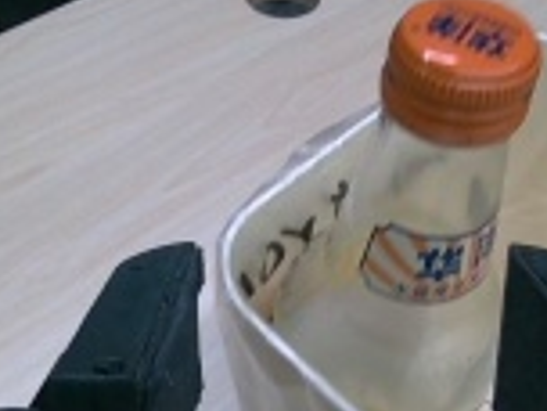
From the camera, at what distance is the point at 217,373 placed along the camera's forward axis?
33.7 cm

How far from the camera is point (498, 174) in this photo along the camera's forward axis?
15.9 cm

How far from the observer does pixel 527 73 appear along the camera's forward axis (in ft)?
0.47

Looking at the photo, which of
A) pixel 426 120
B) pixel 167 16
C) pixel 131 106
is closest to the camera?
pixel 426 120

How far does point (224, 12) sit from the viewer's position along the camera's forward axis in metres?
0.52

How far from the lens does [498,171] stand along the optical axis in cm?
15.9

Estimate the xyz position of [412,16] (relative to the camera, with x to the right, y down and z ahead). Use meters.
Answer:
(0.026, -0.036, 0.151)

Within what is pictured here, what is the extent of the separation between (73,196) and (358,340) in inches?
10.05

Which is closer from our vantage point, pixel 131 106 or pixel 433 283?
pixel 433 283

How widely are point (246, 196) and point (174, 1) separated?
18.0 centimetres

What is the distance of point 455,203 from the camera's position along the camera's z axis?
6.23 inches

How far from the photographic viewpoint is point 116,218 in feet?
1.30

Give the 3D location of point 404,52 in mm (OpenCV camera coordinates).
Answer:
(24, -28, 147)

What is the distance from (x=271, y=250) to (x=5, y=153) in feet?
0.83

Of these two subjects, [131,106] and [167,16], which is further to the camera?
[167,16]

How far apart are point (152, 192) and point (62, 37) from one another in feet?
0.48

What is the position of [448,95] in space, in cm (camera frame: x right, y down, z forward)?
(3.2, -2.0, 14.4)

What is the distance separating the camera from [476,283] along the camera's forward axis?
177mm

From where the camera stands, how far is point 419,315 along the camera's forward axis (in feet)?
0.58

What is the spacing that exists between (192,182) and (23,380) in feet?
0.45

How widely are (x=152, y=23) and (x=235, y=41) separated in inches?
2.19

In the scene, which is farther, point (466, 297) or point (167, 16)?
point (167, 16)

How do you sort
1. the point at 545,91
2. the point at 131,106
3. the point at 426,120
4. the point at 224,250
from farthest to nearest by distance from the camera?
1. the point at 131,106
2. the point at 545,91
3. the point at 224,250
4. the point at 426,120
